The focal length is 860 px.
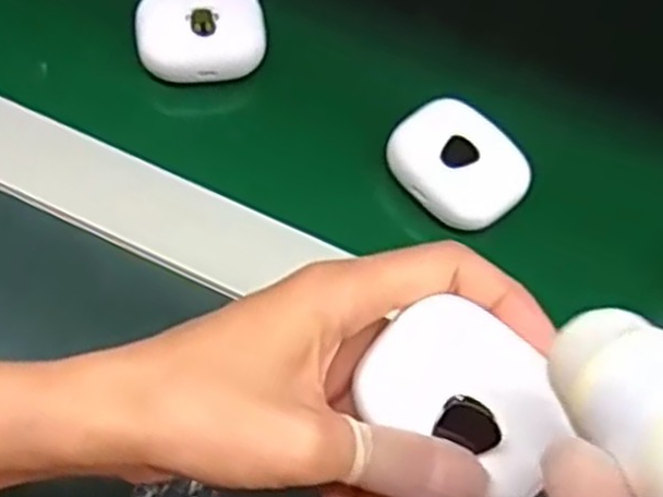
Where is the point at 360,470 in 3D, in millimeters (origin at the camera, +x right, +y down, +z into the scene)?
(7, 55, 216)

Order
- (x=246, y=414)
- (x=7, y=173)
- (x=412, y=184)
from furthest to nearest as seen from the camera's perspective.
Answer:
(x=7, y=173) → (x=412, y=184) → (x=246, y=414)

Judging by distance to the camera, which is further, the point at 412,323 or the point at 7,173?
the point at 7,173

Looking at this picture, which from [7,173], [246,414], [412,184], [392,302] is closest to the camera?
[246,414]

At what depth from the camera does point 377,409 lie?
0.776 feet

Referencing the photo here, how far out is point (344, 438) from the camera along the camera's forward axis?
0.699 ft

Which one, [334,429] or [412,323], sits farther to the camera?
[412,323]

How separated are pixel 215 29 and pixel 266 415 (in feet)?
0.787

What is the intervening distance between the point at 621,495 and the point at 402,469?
68 mm

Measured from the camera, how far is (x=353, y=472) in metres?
0.215

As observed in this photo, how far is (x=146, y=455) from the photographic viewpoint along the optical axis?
0.693 ft

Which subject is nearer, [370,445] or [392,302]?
[370,445]

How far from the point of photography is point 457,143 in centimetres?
38.8

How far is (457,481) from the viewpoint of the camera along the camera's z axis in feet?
0.750

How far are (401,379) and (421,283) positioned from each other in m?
0.027

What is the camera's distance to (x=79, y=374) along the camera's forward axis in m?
0.217

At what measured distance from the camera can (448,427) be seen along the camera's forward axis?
0.768 feet

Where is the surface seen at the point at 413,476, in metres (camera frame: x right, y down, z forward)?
(0.021, 0.058, 0.223)

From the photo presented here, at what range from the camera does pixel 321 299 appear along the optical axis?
22.9 centimetres

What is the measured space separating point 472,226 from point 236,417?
20.5 centimetres

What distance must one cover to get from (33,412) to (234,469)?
2.09 inches

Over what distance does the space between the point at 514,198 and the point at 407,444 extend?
0.619ft

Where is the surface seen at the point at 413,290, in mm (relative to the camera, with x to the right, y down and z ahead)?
(22, 12, 241)
